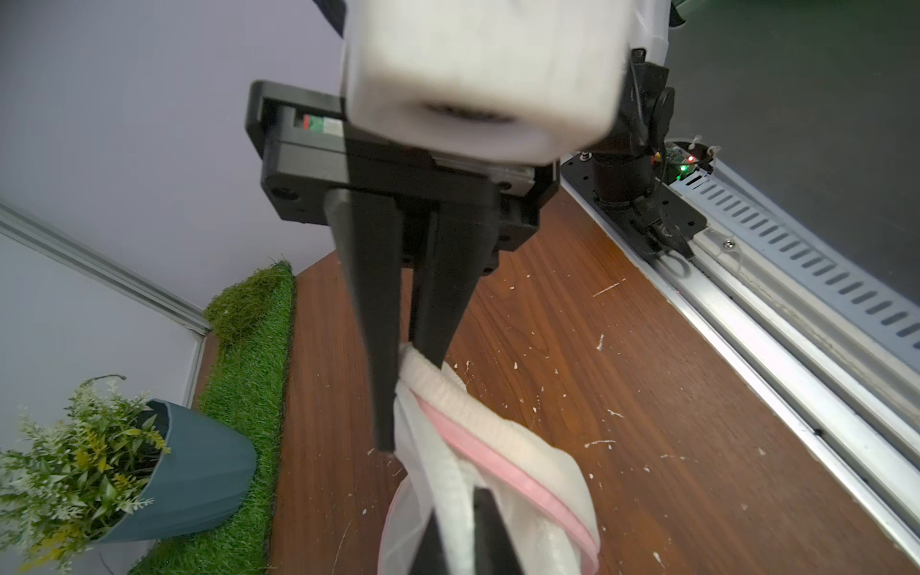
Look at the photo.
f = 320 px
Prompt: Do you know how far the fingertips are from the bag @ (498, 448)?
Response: 1.7 centimetres.

